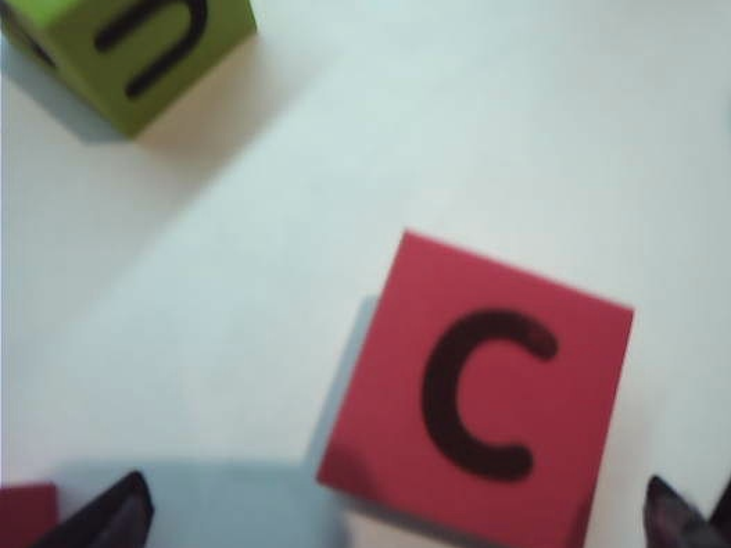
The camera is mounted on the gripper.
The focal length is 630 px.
Q: Is the block at (473,421)'s width under 0.12 metres?
1) No
2) Yes
A: 2
Q: Could you estimate how far the block at (473,421) is from the camera?
1) 0.85 metres
2) 0.23 metres
3) 0.12 metres
4) 0.44 metres
A: 3
